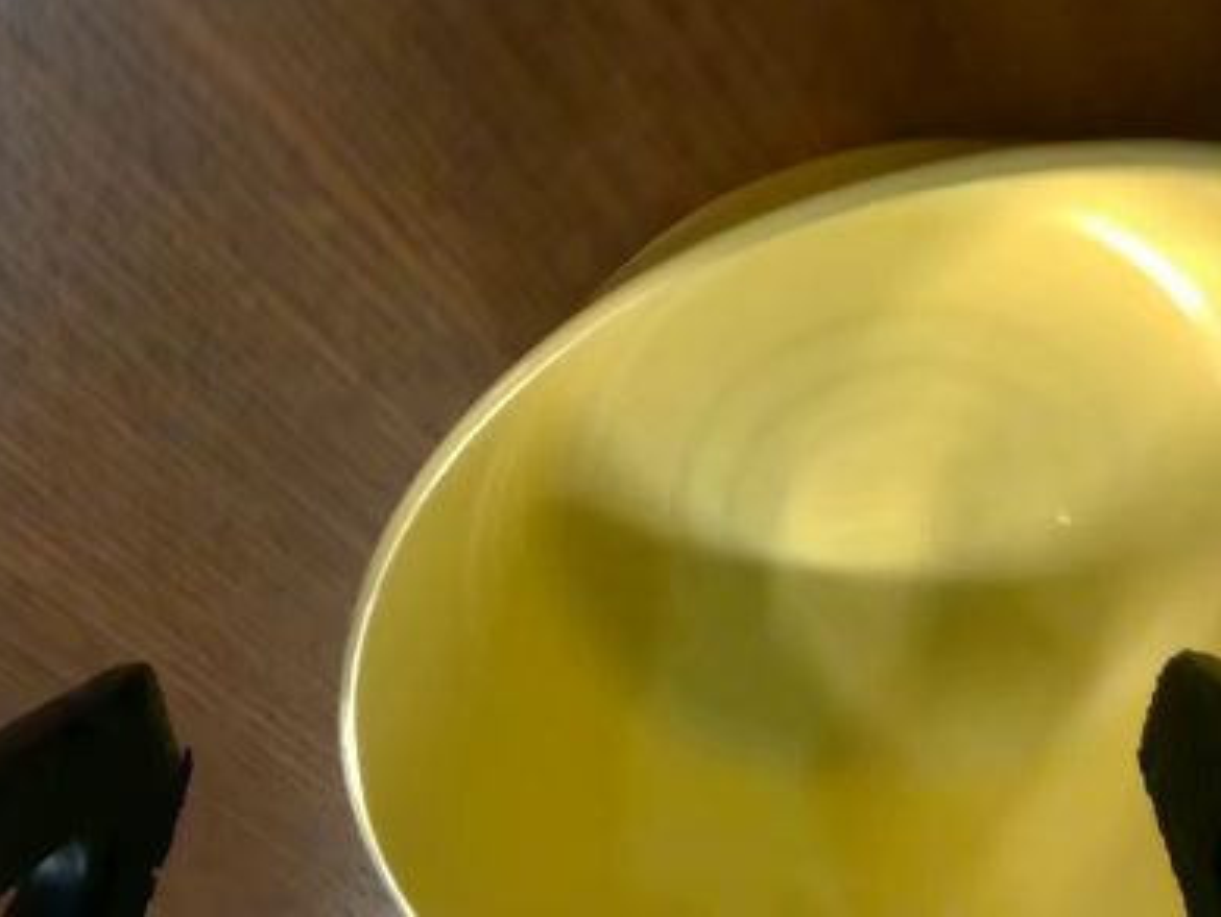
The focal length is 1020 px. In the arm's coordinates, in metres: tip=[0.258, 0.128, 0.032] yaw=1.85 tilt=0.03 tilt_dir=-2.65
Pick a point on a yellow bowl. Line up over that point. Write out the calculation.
Yellow bowl: pixel (1050, 414)
Going straight down, the gripper lands at: (670, 479)
Offset right in the picture ≈ 0.049 m
Offset up in the picture ≈ 0.010 m
Picture right, in the arm's axes = (cos(yaw), sin(yaw)) = (cos(1.85), sin(1.85)) = (-0.276, 0.961)
Picture up, in the arm's axes = (-sin(yaw), cos(yaw)) = (-0.961, -0.276)
Move = offset right × picture right + offset up × picture up = 0.049 × (-0.276, 0.961) + 0.010 × (-0.961, -0.276) = (-0.023, 0.044) m
Target = tip + move = (0.258, 0.128) + (-0.023, 0.044) = (0.235, 0.172) m
Distance to move = √((-0.023)² + 0.044²) = 0.050 m
Already lined up (within 0.02 m)? 0.050 ≥ 0.02, so no
